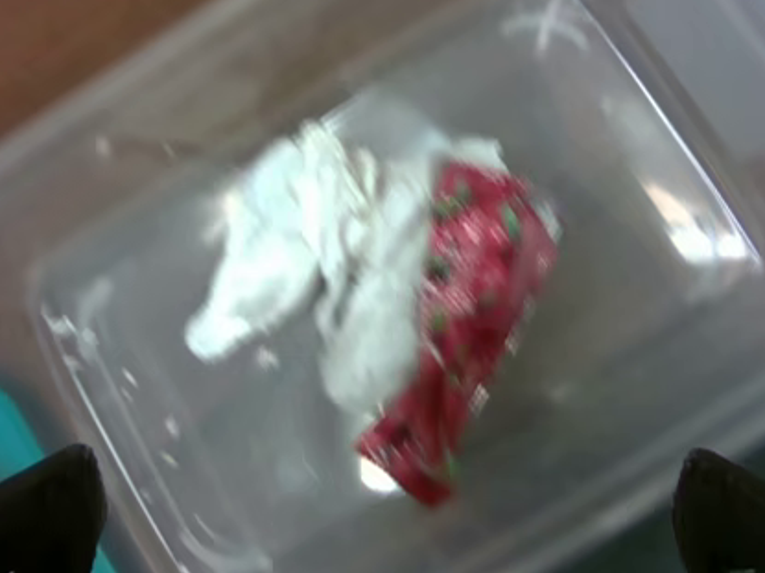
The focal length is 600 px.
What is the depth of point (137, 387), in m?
0.27
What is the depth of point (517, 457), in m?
0.25
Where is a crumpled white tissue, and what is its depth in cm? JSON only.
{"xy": [292, 234], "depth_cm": 24.0}
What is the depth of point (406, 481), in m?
0.24
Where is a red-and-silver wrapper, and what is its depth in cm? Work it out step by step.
Pixel: (467, 317)
Edge pixels: (412, 497), (508, 175)
Apparent size = sqrt((508 - 412)^2 + (497 - 175)^2) = 336 px
Physical size ≈ 13.3 cm
Distance = focal length * physical size / apparent size = 600 * 13.3 / 336 = 23.8 cm
